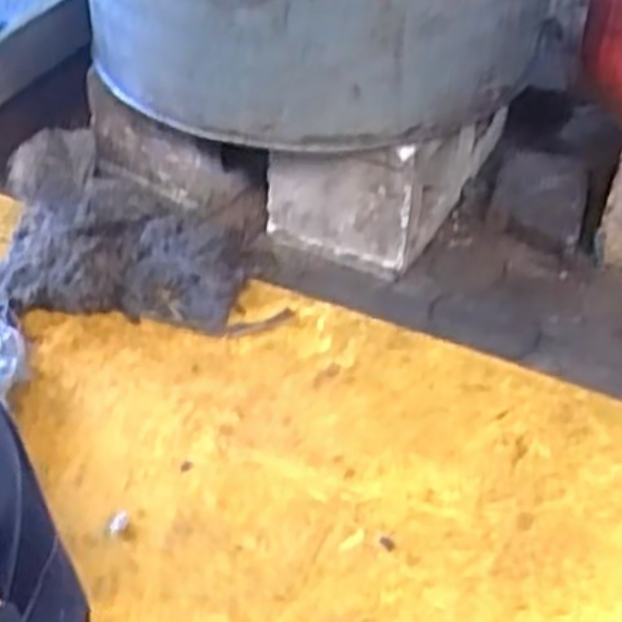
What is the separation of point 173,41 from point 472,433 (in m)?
0.499

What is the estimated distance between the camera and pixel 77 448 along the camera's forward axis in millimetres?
977

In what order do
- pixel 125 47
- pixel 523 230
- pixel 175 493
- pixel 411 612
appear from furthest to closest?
pixel 523 230 > pixel 125 47 > pixel 175 493 > pixel 411 612

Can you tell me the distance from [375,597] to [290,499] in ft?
0.407

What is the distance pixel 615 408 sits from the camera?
40.78 inches

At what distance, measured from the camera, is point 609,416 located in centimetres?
102.3

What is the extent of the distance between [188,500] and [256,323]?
239 mm

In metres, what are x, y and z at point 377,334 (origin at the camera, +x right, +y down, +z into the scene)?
(0.071, 0.026, 1.100)

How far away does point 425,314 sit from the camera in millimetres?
1136

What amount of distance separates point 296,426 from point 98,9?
0.534m

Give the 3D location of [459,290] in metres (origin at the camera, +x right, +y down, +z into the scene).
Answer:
(0.168, -0.024, 1.152)

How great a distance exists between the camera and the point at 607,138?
1.234 m

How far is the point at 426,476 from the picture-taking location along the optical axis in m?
0.970

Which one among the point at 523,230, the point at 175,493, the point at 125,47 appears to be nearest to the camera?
the point at 175,493

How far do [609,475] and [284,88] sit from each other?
0.494m

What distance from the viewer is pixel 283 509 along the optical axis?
3.055 feet

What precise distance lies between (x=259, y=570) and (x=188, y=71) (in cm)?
50.8

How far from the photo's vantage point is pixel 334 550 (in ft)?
2.974

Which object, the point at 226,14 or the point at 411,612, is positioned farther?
the point at 226,14

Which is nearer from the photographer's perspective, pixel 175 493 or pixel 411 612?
pixel 411 612

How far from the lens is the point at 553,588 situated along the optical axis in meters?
0.883

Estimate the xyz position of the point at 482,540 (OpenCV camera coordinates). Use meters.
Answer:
(0.153, 0.207, 0.921)
